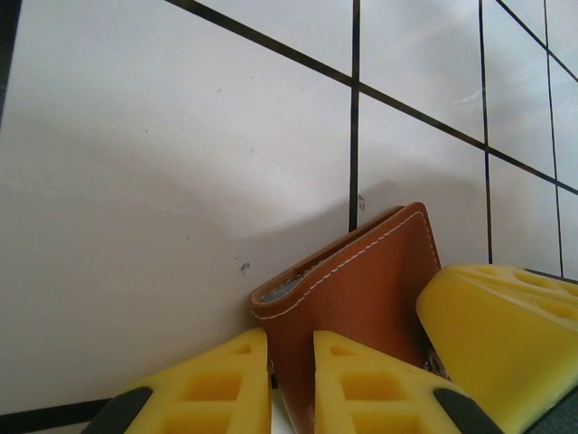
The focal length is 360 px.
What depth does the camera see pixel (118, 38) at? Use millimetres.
Approximately 83 mm
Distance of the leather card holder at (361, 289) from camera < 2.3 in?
No
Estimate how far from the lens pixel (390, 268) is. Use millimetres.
Approximately 110 mm
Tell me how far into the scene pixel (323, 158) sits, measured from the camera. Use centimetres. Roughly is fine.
Approximately 12 cm
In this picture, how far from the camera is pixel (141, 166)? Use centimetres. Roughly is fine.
Approximately 8 cm
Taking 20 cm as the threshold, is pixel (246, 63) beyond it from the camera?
No
